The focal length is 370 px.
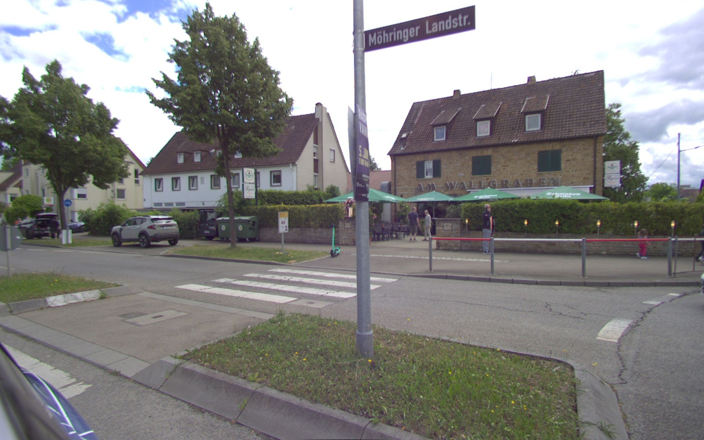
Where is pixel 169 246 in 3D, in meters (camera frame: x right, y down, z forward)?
(-9.13, 1.42, 18.92)

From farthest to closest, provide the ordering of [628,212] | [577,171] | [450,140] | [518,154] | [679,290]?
[450,140] > [518,154] > [577,171] > [628,212] > [679,290]

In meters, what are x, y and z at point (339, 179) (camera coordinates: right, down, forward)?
(-0.74, -4.12, 39.80)

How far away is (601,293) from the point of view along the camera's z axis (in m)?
7.22

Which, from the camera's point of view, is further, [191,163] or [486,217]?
[191,163]

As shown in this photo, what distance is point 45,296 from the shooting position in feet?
20.8

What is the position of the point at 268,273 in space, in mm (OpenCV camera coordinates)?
(-2168, 1479, 10100)

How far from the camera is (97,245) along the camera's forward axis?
20799 mm

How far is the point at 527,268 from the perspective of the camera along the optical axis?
9.98 m

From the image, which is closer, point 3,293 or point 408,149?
point 3,293

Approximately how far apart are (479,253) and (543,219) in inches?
106

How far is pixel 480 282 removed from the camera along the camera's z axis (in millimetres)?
8593

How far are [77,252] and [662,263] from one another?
22.6m

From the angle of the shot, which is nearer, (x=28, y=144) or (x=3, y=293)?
(x=3, y=293)

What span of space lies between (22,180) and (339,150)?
43.7 meters

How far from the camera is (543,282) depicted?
8.44 meters

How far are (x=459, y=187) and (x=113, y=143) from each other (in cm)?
2496

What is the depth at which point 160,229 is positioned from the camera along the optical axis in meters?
18.8

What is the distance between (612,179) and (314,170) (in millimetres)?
24023

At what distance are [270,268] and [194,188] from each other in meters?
31.1

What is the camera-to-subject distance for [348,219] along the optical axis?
1790 cm

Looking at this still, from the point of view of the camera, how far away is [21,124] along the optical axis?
73.2 ft

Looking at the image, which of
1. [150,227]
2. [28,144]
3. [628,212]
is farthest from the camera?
[28,144]
